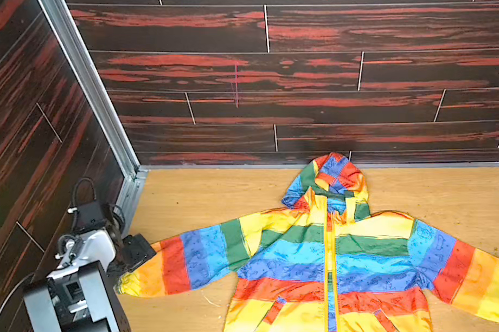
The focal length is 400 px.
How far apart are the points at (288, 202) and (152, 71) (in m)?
0.486
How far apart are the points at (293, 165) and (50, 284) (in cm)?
85.6
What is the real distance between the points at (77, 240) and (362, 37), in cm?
72.7
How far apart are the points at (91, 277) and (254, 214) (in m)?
0.616
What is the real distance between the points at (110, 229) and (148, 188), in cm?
48.3
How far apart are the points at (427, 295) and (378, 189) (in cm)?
35.9
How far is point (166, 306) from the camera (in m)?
0.946
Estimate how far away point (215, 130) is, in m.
1.136
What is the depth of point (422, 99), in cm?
106.3
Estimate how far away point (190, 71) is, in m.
0.991
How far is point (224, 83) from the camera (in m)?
1.015
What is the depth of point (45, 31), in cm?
87.2
